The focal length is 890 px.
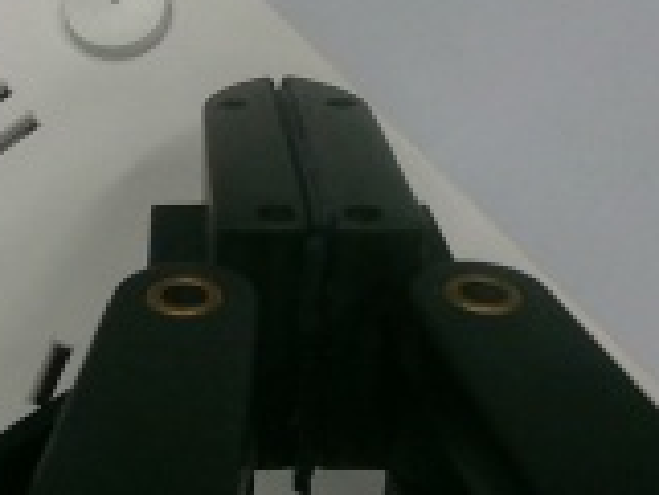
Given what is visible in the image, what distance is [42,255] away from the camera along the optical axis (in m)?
0.107

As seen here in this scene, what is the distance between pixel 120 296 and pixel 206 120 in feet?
0.099

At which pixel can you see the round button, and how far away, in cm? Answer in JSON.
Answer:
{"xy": [116, 10], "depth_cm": 11.7}

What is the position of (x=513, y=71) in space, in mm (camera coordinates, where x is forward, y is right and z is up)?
(156, 31, 30)

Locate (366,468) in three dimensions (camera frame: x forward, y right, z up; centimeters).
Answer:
(8.9, 0.3, -2.1)

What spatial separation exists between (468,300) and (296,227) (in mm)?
16

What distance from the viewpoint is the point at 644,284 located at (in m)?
0.145

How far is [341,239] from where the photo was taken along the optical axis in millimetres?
82

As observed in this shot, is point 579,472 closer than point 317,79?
Yes

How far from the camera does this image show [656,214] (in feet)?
0.489

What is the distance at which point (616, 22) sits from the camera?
16.0cm

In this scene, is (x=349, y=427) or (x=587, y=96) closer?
(x=349, y=427)

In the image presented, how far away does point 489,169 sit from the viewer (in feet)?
0.491

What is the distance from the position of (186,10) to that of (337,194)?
0.049 m

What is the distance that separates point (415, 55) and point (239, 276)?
0.089 m

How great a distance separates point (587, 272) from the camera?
145mm

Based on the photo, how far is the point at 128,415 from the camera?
62mm

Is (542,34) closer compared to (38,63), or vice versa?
(38,63)
